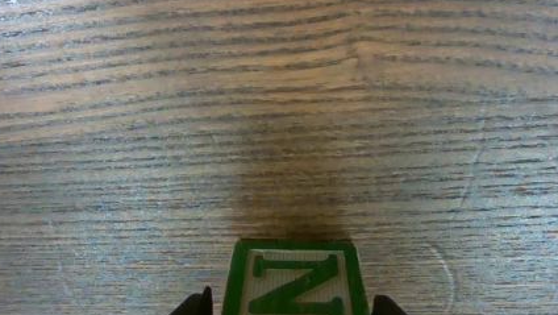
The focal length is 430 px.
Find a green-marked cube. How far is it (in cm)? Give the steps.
Location: (296, 302)
Endpoints: (225, 293), (365, 293)
Size in the image = 365 - 225 = 140 px
Actual size: about 2.8 cm
Distance = focal length * actual size / size in the image = 430 * 2.8 / 140 = 8.6 cm
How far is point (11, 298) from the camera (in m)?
0.12
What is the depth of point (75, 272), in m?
0.11
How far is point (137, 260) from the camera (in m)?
0.11
